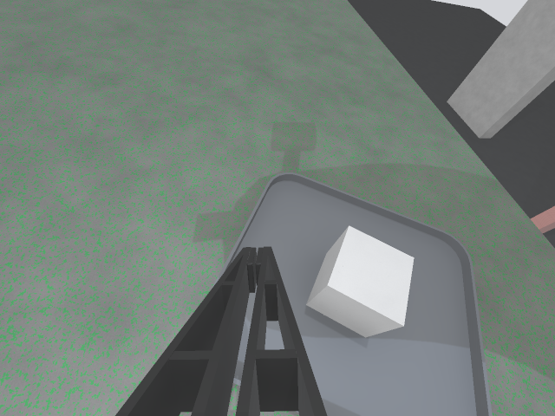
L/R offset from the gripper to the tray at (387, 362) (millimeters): 87 to the right
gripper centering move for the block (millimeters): 62 to the right, 36 down
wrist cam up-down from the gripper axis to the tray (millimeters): 103 down
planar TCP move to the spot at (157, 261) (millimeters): 86 to the left, 42 down
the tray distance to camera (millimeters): 179
